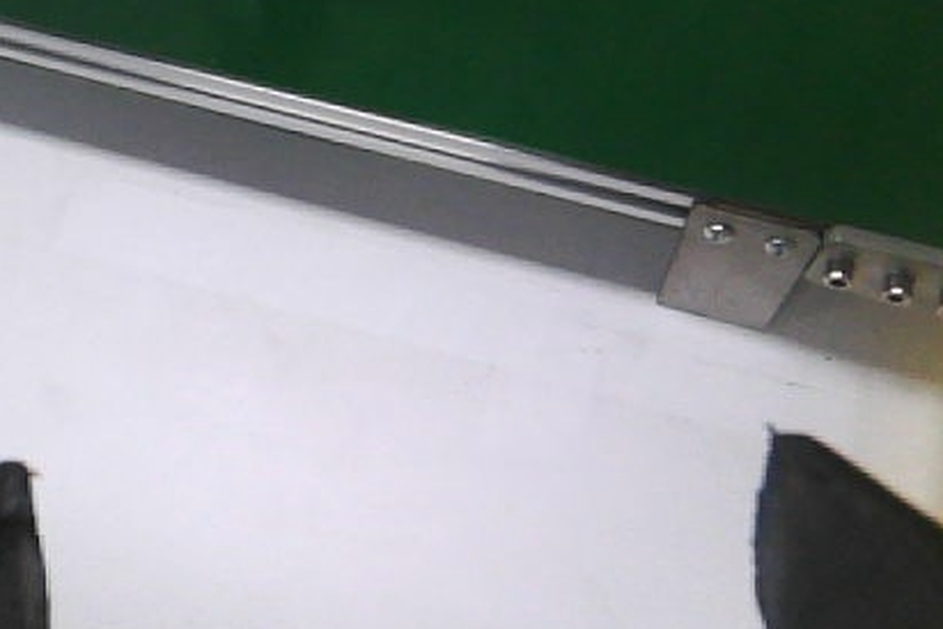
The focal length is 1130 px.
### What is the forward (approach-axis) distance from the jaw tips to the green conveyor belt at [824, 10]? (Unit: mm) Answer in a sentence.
The approach-axis offset between the TCP and the green conveyor belt at [824, 10] is 221 millimeters.

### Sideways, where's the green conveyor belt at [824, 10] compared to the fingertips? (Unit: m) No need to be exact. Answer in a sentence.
The left/right displacement of the green conveyor belt at [824, 10] relative to the tool tip is 0.12 meters right.

